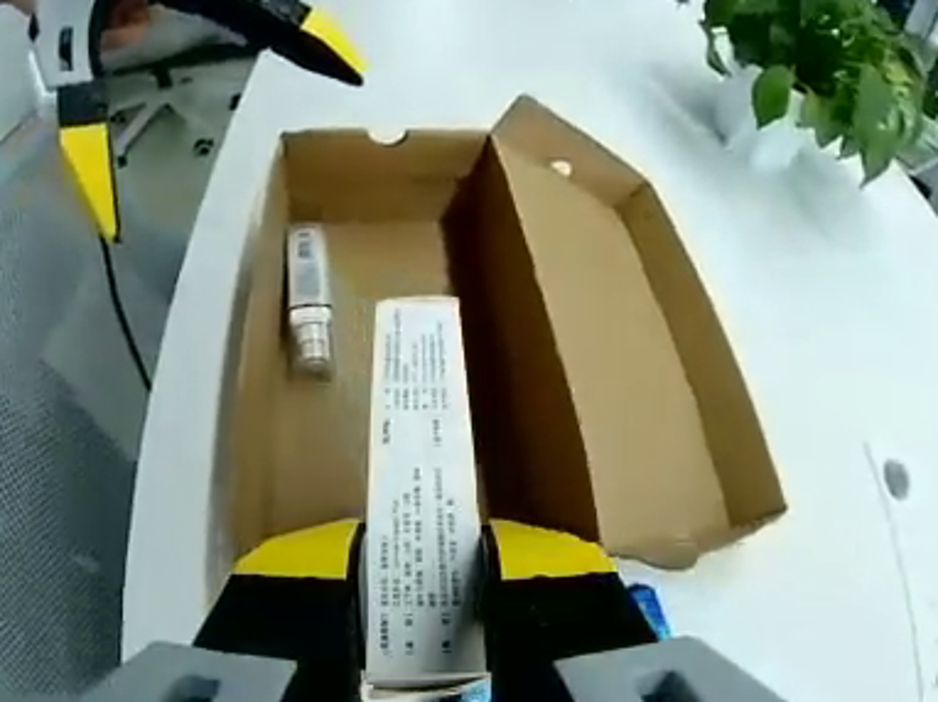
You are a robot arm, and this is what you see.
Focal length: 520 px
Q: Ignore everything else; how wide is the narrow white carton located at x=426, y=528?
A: The narrow white carton located at x=426, y=528: about 0.026 m.
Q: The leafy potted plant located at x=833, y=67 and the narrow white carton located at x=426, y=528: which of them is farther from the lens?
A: The more distant is the leafy potted plant.
